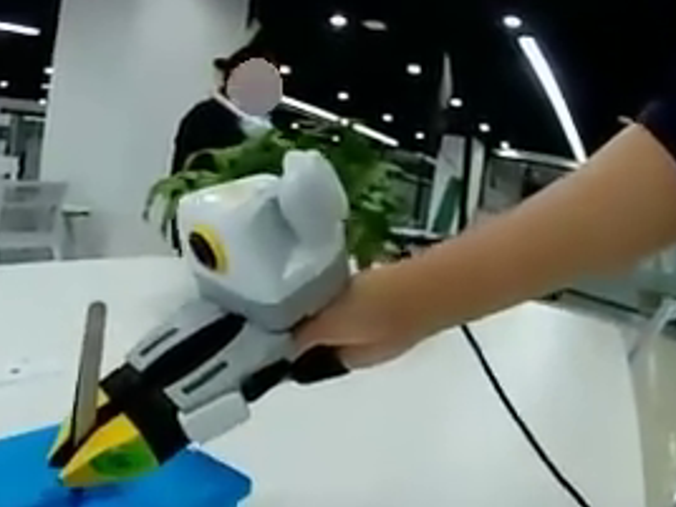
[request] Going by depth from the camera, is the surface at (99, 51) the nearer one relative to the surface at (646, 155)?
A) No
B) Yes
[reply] A
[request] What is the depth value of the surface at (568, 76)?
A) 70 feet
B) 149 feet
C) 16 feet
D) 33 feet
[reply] C
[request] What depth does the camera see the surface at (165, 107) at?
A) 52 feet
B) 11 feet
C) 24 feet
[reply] B
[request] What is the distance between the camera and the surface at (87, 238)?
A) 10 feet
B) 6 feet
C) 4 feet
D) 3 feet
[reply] A
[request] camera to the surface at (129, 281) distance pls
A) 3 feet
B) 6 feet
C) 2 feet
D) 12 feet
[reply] A
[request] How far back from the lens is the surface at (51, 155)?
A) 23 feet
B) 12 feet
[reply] B
